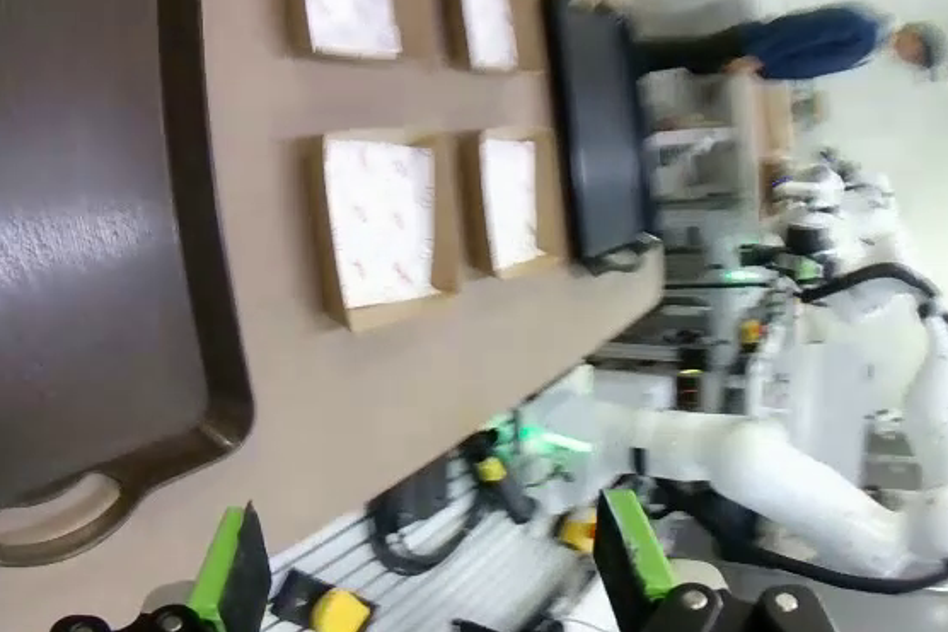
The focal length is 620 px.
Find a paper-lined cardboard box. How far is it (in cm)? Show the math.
Pixel: (505, 200)
Endpoints: (504, 128), (520, 275)
Size in pixels = √((520 - 504)² + (275 - 128)²) = 148 px
Real size ≈ 15.6 cm
Distance from the camera = focal length · real size / size in pixels = 620 · 15.6 / 148 = 65.4 cm
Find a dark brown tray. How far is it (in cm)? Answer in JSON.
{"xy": [77, 350], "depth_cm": 30.5}
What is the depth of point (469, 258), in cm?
60.6
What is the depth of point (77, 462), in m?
0.304
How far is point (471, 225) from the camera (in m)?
0.596
